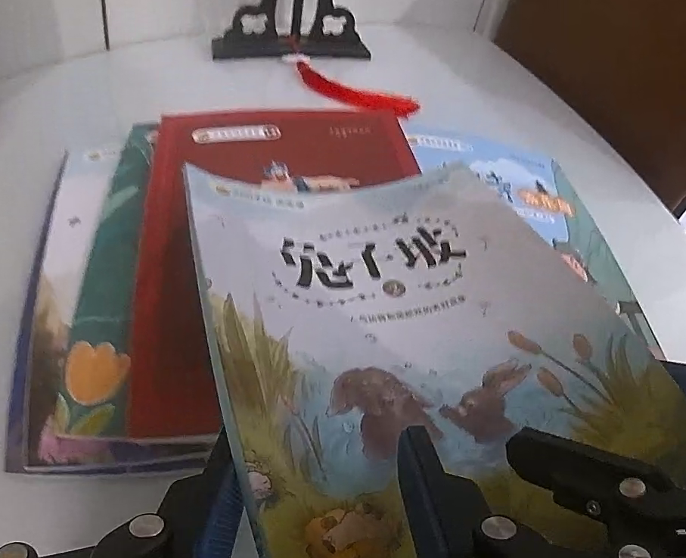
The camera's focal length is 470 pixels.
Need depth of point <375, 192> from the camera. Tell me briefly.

Point <375, 192> lies at roughly 9.7 in from the camera.

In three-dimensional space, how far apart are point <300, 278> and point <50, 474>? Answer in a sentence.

Taking depth into account, point <300, 278> and point <50, 474> are 5.6 in apart.

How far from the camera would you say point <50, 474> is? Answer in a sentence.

The distance between the camera and point <50, 474> comes out to 6.3 in.

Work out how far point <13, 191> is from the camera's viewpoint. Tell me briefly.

Looking through the camera, point <13, 191> is about 10.2 in away.

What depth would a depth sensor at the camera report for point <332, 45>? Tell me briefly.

The camera sees point <332, 45> at a depth of 16.8 in.

